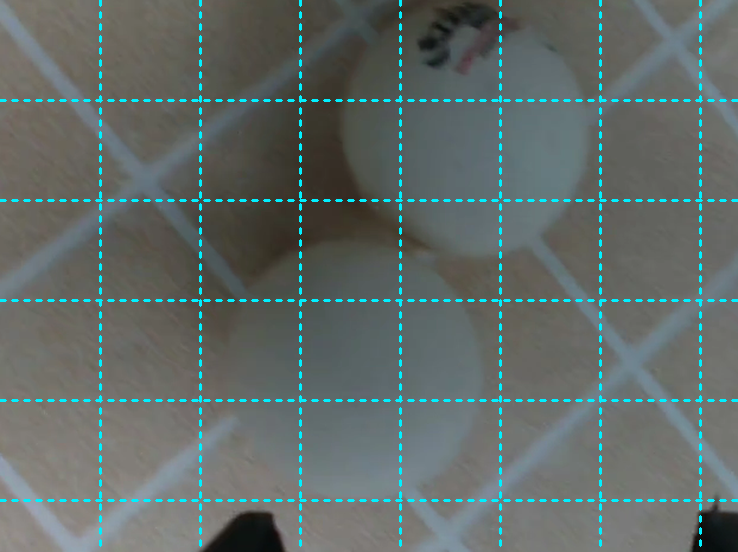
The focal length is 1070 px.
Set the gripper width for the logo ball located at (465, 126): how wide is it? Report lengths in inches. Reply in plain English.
1.6 in or so.
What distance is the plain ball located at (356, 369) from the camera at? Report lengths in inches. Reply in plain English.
It's about 6.0 in away.
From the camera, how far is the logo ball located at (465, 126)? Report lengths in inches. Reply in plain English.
The camera is 6.3 in from the logo ball located at (465, 126).
